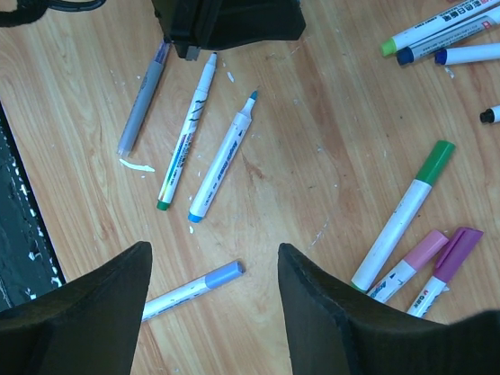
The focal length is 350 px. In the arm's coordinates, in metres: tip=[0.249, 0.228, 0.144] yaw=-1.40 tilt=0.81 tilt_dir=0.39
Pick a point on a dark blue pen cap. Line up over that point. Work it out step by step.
Dark blue pen cap: pixel (406, 58)
Spot straight below the gripper: (257, 218)
Error right in the picture ≈ 0.102 m
Error up in the picture ≈ 0.112 m
Picture right, in the arm's axes = (cos(yaw), sin(yaw)) = (cos(-1.40), sin(-1.40)) = (0.170, -0.985)
Picture up, in the arm's axes = (-sin(yaw), cos(yaw)) = (0.985, 0.170)
Move = error right * picture right + error up * picture up = 0.102 * (0.170, -0.985) + 0.112 * (0.985, 0.170) = (0.128, -0.081) m
Target = tip + move = (0.249, 0.228) + (0.128, -0.081) = (0.377, 0.147) m
Distance to move = sqrt(0.128^2 + (-0.081)^2) = 0.151 m
Lined up before the move (within 0.02 m)? 0.151 >= 0.02, so no
